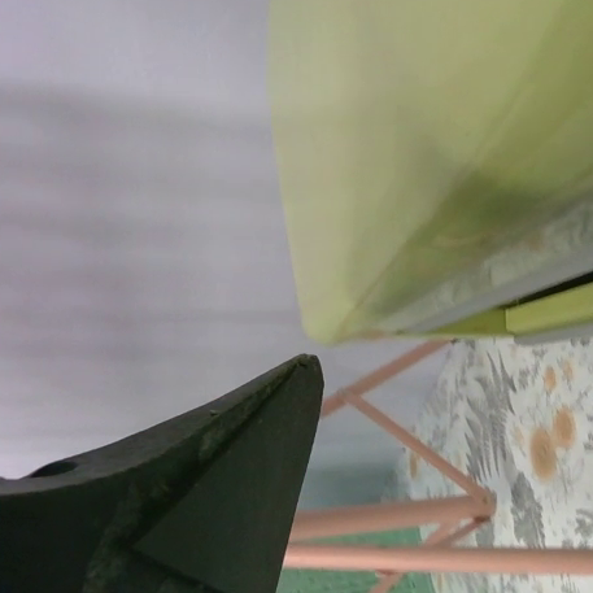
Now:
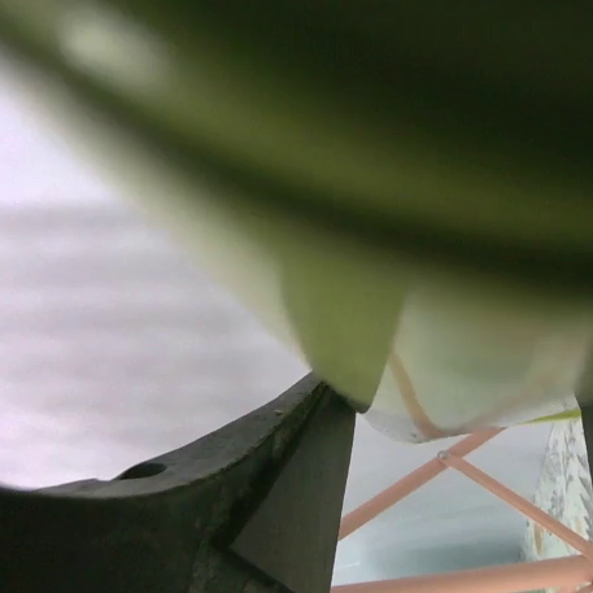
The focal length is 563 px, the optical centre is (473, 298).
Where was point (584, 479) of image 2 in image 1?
[471, 420]
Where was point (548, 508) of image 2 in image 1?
[427, 439]
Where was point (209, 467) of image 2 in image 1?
on the gripper
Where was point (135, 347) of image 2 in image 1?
[3, 252]
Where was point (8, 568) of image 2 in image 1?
on the gripper
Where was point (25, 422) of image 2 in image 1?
out of view
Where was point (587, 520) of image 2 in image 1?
[468, 458]
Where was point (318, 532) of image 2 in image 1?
on the gripper
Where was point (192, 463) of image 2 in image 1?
on the gripper
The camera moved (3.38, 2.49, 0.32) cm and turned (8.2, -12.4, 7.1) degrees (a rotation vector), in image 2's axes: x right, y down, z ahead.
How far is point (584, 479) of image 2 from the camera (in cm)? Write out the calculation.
In image 1: (471, 420)
Lens distortion: small
Without the rotation = (471, 420) rotated by (-8.2, 12.4, -7.1) degrees = (619, 504)
Shift in x = 619 - 584 = 35 px
Pixels from centre = 619 - 473 = 146 px
Depth = (focal length × move right - pixels from centre × move ahead) / shift = (563 × 3.38 - 146 × 0.32) / 35 = (1902.94 - 46.72) / 35 = 1856.22 / 35 = 53.0 cm
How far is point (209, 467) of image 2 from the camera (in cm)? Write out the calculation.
In image 1: it moves with the camera, so can't triangulate
Depth ≈ 7.5 cm
